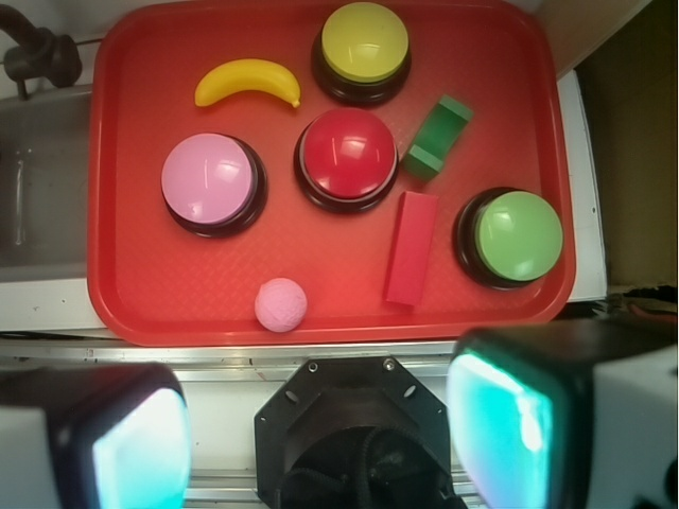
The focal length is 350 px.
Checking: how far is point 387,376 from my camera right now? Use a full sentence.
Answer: The estimated depth of point 387,376 from the camera is 0.28 m.
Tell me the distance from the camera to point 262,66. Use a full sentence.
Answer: Relative to the camera, point 262,66 sits at a depth of 0.29 m.
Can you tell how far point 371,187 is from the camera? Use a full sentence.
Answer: Point 371,187 sits 0.28 m from the camera.
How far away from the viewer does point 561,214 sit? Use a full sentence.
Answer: The distance between the lens and point 561,214 is 0.30 m.
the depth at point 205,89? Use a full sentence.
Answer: The photo places point 205,89 at a depth of 0.30 m.
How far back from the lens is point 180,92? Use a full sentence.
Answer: The distance from the camera to point 180,92 is 0.31 m.
